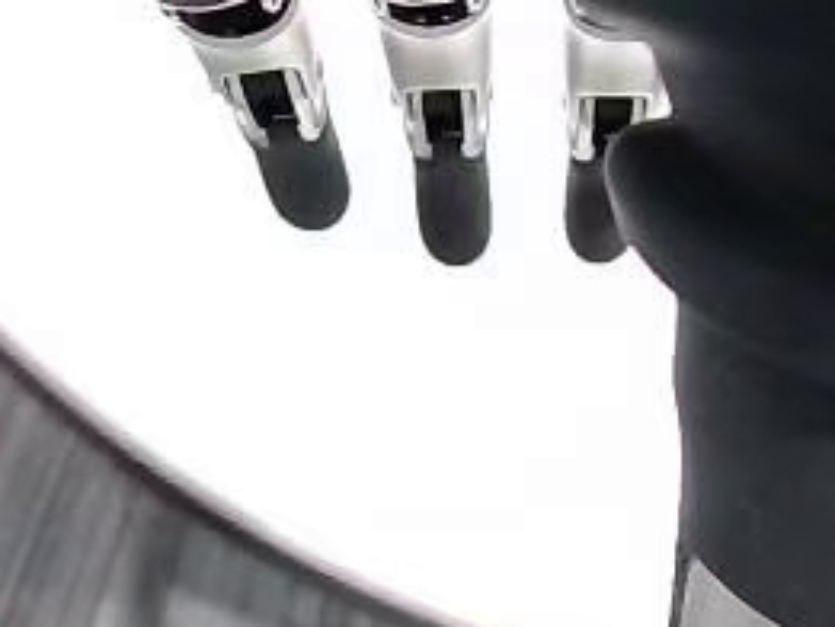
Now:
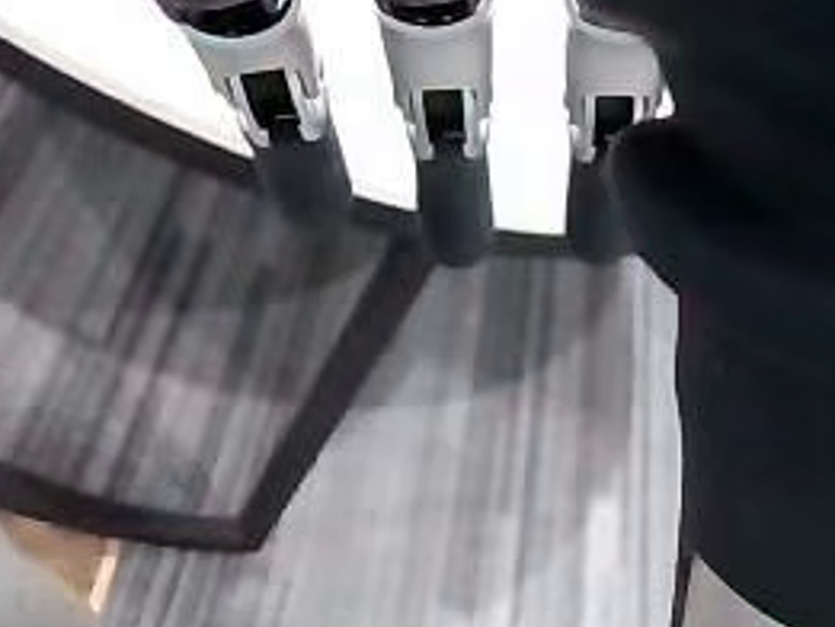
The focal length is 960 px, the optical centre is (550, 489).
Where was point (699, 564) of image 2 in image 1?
on the gripper
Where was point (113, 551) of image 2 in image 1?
out of view
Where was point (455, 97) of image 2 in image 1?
on the gripper
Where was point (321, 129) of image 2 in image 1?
on the gripper
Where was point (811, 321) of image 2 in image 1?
on the gripper
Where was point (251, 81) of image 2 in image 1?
on the gripper
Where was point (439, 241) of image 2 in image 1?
on the gripper
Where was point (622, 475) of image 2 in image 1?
out of view
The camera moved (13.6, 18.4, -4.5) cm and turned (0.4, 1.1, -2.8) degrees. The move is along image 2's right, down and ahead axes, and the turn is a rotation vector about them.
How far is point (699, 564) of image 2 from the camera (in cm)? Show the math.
Match in image 1: it moves with the camera, so can't triangulate
Estimated depth ≈ 8.9 cm
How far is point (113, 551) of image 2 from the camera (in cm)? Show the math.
Match in image 1: out of view, so can't triangulate
Estimated depth ≈ 57.4 cm
